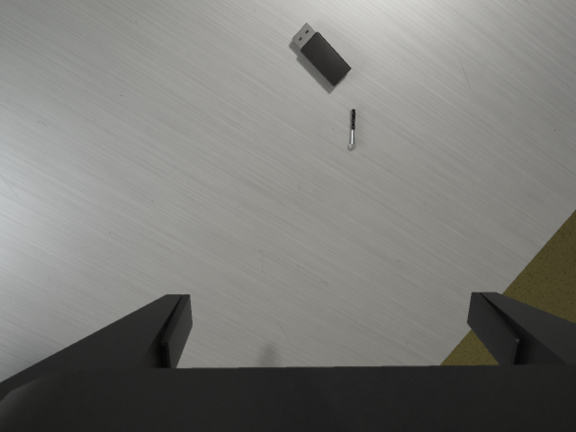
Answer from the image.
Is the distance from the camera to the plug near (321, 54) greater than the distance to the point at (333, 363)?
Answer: no
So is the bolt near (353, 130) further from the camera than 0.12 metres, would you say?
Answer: yes
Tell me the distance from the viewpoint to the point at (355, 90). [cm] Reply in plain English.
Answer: The point at (355, 90) is at a depth of 28.0 centimetres.
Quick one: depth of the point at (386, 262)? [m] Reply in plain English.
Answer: The point at (386, 262) is at a depth of 0.321 metres.
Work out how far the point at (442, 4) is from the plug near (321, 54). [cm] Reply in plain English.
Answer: The vector from the point at (442, 4) to the plug near (321, 54) has a length of 8.7 centimetres.
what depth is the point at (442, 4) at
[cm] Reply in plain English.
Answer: Measured from the camera, the point at (442, 4) is 26.4 centimetres away.
